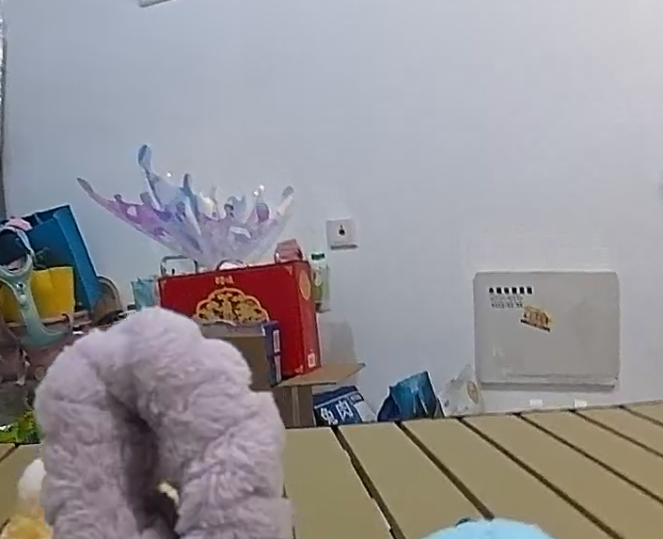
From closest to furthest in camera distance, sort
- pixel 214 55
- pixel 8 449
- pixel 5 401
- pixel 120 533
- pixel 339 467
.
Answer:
pixel 120 533
pixel 339 467
pixel 8 449
pixel 5 401
pixel 214 55

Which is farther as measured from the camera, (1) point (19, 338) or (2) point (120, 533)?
(1) point (19, 338)

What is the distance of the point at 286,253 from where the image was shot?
84.54 inches

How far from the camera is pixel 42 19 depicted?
236.8 cm

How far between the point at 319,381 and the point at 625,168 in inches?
43.89

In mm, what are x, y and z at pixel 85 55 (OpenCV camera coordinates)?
(-836, -805, 2336)

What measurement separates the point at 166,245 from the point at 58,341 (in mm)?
460

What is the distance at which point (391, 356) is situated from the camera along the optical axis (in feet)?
6.913

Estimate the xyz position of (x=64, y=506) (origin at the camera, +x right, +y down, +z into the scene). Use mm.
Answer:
(-44, 39, 104)

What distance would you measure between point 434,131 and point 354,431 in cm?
159.7

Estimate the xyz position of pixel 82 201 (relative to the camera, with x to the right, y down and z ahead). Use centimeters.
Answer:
(-84.9, -25.5, 232.3)

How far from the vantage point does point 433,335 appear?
2.080 metres

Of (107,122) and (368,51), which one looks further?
(107,122)

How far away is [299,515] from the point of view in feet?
1.311

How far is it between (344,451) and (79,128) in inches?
83.17

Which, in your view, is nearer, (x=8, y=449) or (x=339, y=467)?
(x=339, y=467)

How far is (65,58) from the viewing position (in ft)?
7.718

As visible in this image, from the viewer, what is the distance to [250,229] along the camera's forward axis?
211.7cm

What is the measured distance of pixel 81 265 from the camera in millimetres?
2164

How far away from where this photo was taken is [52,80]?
2.370 metres

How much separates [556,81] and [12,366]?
6.231 feet

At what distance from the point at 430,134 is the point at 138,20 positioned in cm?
106.6

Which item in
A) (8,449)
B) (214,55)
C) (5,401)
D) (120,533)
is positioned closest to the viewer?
(120,533)
